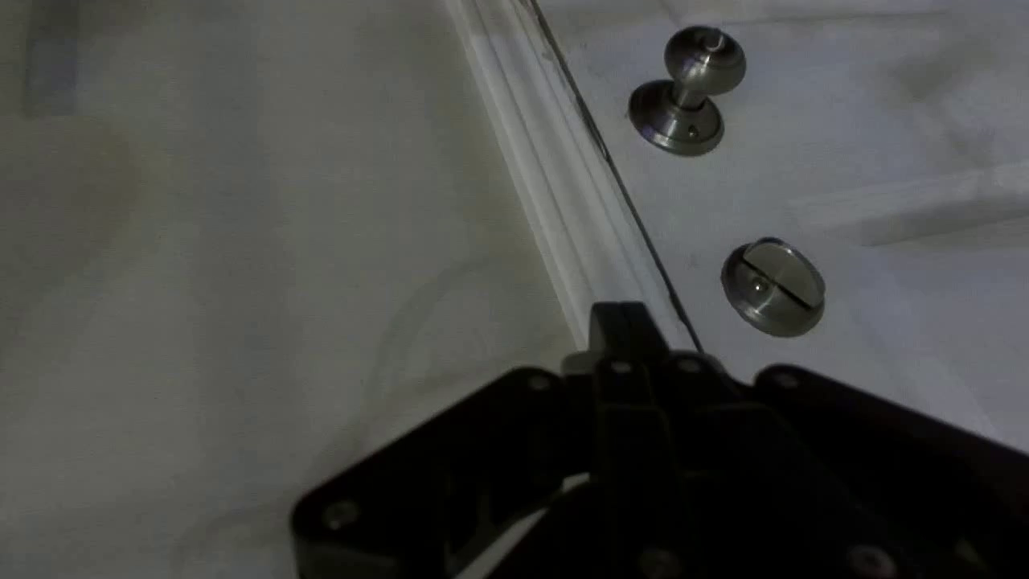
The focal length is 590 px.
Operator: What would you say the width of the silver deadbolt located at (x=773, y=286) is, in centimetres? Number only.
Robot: 6.3
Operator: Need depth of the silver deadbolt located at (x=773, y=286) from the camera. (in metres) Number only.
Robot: 0.347
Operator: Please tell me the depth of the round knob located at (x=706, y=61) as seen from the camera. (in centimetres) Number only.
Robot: 35.7
